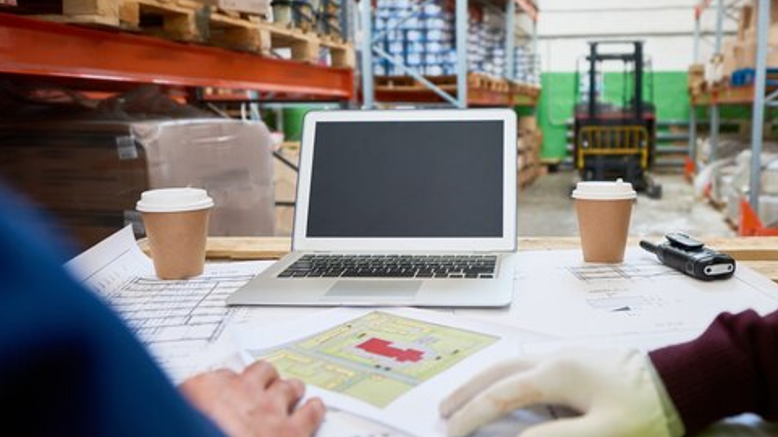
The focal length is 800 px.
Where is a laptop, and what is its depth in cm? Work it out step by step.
Location: (398, 212)
Endpoints: (227, 300), (515, 170)
Size in the image = √((515 - 227)² + (300 - 170)²) = 316 px
True size ≈ 43.5 cm
Depth = focal length × true size / size in the image = 800 × 43.5 / 316 = 110.1 cm
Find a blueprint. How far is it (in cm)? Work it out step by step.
Location: (374, 355)
Endpoints: (254, 355), (497, 339)
Size in the image = √((497 - 254)² + (355 - 339)²) = 244 px
True size ≈ 23.4 cm
Depth = focal length × true size / size in the image = 800 × 23.4 / 244 = 76.7 cm
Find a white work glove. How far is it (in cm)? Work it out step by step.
Location: (573, 386)
Endpoints: (443, 402), (673, 408)
Size in the image = √((673 - 443)² + (408 - 402)²) = 230 px
True size ≈ 17.4 cm
Depth = focal length × true size / size in the image = 800 × 17.4 / 230 = 60.5 cm
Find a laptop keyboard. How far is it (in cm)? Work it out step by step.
Location: (393, 266)
Endpoints: (279, 274), (495, 266)
Size in the image = √((495 - 279)² + (274 - 266)²) = 216 px
True size ≈ 27.9 cm
Depth = focal length × true size / size in the image = 800 × 27.9 / 216 = 103.3 cm
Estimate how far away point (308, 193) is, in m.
1.112
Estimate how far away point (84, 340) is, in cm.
37.0
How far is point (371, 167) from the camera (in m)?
1.104
